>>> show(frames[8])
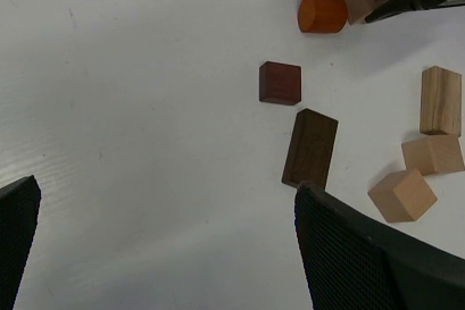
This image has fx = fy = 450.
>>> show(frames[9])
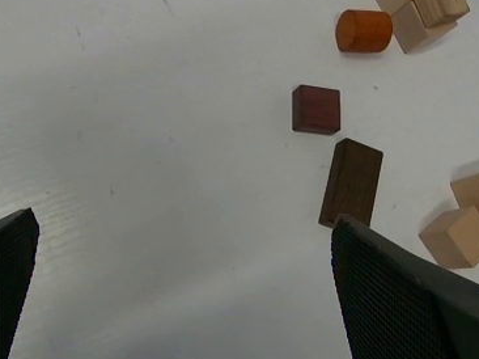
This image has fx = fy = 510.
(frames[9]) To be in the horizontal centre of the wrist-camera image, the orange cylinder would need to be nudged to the left.
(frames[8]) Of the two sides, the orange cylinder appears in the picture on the right.
